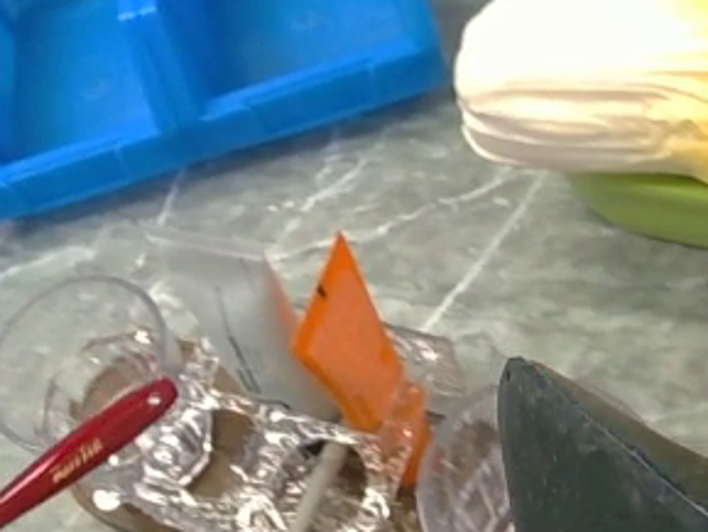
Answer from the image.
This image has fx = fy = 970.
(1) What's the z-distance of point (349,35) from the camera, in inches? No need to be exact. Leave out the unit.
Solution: 24
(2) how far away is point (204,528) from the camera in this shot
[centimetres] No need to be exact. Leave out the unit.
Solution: 37
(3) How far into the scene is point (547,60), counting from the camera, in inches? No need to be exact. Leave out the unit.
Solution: 15
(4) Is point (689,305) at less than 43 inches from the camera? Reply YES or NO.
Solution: YES
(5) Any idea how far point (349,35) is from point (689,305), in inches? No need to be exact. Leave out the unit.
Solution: 11
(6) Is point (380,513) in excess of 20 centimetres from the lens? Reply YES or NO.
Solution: YES
